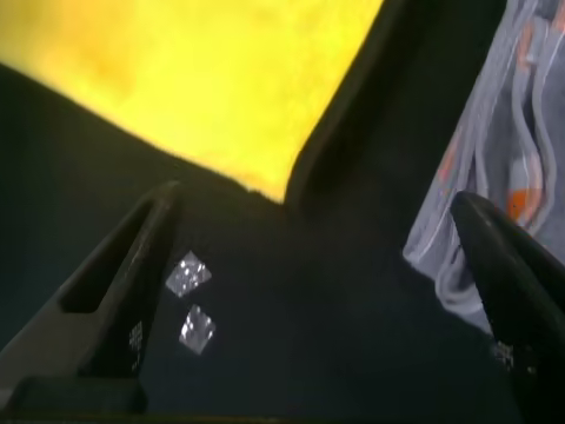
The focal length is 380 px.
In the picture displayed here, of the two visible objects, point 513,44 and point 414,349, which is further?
point 414,349

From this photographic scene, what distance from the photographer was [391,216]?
8.60 inches

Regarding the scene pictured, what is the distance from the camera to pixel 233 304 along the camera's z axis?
0.789 feet

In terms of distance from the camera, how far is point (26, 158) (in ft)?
0.865

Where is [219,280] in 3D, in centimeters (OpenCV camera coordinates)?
(-4.0, 4.3, 24.1)

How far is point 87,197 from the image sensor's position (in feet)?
0.841

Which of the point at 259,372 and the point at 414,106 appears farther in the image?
the point at 259,372

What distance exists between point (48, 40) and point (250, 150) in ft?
0.475

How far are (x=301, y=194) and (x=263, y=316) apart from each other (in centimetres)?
7.9

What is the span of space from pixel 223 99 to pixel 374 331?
16.5 centimetres

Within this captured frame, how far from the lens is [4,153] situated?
0.267m

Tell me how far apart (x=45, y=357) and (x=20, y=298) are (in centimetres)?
24.7

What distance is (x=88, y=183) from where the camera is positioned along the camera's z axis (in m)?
0.256

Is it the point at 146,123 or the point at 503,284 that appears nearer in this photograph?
the point at 503,284

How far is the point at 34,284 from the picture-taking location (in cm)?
26.8

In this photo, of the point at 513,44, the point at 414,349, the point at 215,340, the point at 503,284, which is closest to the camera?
the point at 503,284

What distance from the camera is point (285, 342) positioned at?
0.235 meters

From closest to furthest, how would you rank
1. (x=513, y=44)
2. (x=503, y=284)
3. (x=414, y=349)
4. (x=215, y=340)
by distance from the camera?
(x=503, y=284)
(x=513, y=44)
(x=414, y=349)
(x=215, y=340)

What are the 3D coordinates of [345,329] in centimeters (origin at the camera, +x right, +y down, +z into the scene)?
(3.8, 7.0, 22.8)

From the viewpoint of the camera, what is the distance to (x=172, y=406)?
253 mm

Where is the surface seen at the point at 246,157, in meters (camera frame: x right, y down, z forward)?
(-0.021, -0.033, 0.229)

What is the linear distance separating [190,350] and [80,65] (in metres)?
0.195

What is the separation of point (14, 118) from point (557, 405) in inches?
12.71
